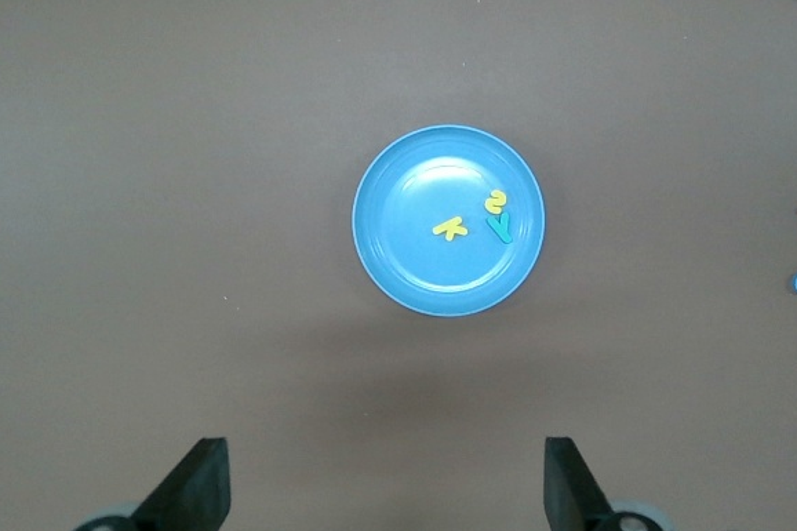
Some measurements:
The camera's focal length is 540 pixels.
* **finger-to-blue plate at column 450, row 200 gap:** 41.6 cm
